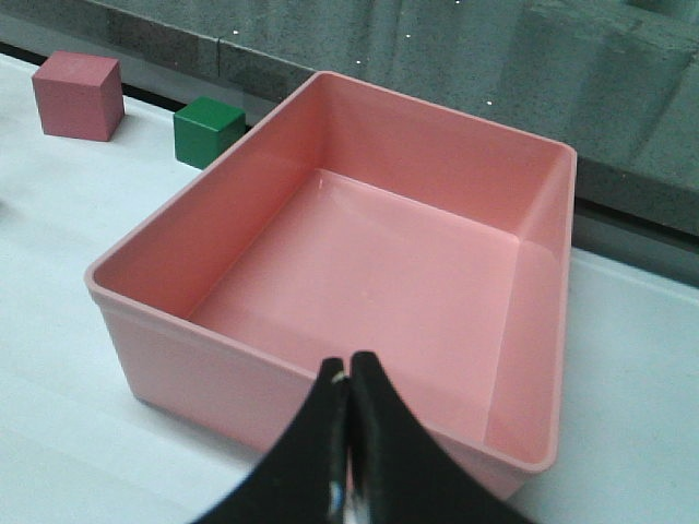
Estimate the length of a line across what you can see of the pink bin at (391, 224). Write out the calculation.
Real size ≈ 24.5 cm
Edge pixels: (135, 229), (564, 314)
Size in pixels = √((564 - 135)² + (314 - 229)²) = 437 px
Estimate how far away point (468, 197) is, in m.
0.511
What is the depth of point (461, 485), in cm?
6.8
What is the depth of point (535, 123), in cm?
50.6
